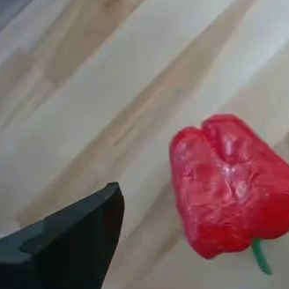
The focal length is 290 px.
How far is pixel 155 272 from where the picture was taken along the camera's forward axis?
0.20 meters

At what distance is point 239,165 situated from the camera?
0.13 metres

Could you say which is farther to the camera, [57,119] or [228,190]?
[57,119]

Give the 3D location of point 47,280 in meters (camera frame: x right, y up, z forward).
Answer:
(-0.021, -0.030, 0.067)

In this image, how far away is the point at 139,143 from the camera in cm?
20.2

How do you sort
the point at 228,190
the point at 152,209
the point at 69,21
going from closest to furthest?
the point at 228,190 → the point at 152,209 → the point at 69,21

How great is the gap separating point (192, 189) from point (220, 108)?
0.251 ft

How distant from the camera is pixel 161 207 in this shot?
19.6 cm

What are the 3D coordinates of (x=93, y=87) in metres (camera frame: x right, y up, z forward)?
(-0.034, 0.040, 0.211)

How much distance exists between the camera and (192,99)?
0.636 feet

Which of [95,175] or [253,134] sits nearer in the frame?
[253,134]

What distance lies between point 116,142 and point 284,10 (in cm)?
14.7

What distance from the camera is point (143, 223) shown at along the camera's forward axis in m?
0.20

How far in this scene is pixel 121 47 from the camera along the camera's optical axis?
20.7 centimetres

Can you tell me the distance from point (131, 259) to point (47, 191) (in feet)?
0.25

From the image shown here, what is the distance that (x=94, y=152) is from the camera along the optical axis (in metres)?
0.21

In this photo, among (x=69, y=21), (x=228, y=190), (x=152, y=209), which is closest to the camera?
(x=228, y=190)

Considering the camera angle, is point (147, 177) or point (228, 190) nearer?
point (228, 190)

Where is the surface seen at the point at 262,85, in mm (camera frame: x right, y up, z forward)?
(80, 40, 182)

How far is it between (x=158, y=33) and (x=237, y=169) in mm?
121

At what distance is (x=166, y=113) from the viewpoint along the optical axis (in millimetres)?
198

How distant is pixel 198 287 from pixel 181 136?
0.352ft

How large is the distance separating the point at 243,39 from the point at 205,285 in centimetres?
16.9
